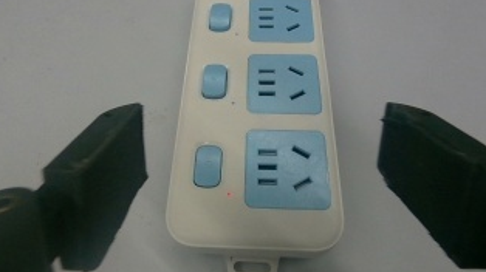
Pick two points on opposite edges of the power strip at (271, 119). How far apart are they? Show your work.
True span ≈ 6.7 cm
Edges: (180, 119), (330, 119)
Apparent span = 330 − 180 = 150 px
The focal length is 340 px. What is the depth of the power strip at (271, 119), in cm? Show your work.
Depth = focal length × true span ÷ apparent span = 340 × 6.7 ÷ 150 = 15.2 cm
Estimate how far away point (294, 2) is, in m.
0.186
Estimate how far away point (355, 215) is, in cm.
15.7
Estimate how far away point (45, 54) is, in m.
0.215
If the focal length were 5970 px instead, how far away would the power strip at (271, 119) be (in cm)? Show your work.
Depth = focal length × true span ÷ apparent span = 5970 × 6.7 ÷ 150 = 266.7 cm
